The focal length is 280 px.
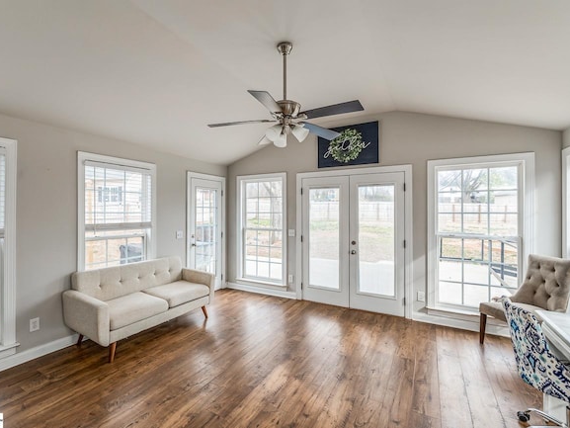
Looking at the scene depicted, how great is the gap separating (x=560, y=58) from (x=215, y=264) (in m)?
4.88

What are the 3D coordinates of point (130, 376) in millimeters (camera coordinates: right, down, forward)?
(-1375, 1443, 2481)

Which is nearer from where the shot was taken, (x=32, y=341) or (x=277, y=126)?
(x=277, y=126)

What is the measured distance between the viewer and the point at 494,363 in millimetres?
2832

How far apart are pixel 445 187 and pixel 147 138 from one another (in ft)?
13.0

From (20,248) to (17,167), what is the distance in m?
0.77

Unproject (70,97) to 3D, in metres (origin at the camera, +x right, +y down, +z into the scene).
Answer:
(-1.99, -1.08, 2.56)

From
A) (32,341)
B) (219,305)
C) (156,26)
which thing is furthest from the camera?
(219,305)

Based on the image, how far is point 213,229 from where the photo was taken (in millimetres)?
5153

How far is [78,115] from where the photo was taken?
2.83 metres

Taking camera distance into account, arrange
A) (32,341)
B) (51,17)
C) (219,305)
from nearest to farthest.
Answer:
1. (51,17)
2. (32,341)
3. (219,305)

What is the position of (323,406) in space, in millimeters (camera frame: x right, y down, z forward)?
(287, 1452, 2161)

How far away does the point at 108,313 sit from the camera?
265 centimetres

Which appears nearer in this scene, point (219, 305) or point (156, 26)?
point (156, 26)

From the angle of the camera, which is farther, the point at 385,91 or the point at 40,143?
the point at 385,91

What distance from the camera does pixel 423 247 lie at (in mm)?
3878

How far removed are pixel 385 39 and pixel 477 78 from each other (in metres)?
0.93

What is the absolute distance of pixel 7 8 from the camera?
5.45 feet

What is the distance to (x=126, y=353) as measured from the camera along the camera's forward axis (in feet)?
9.47

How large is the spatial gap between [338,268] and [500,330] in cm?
204

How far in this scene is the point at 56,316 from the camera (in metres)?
2.92

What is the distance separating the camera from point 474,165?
3.61 meters

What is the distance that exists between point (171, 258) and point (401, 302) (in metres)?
3.31
